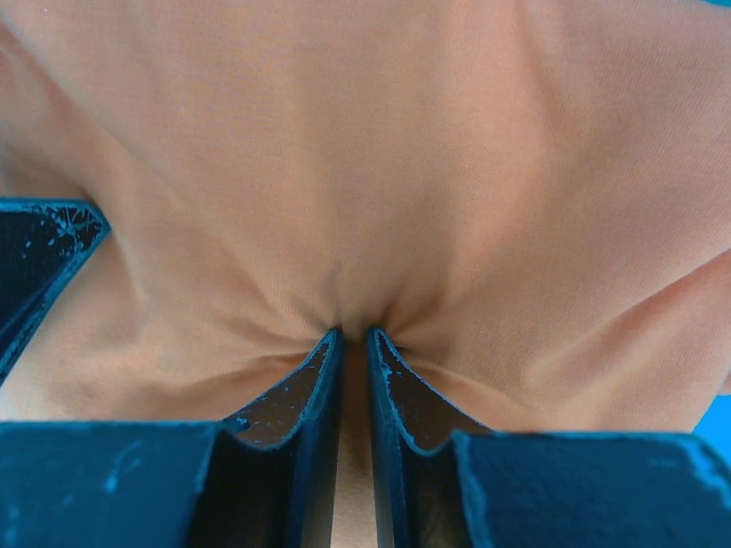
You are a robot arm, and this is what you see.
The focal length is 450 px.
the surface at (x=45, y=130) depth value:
5.1 in
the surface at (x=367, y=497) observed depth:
5.7 in
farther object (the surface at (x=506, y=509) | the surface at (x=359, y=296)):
The surface at (x=359, y=296)
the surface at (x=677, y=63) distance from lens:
3.9 in
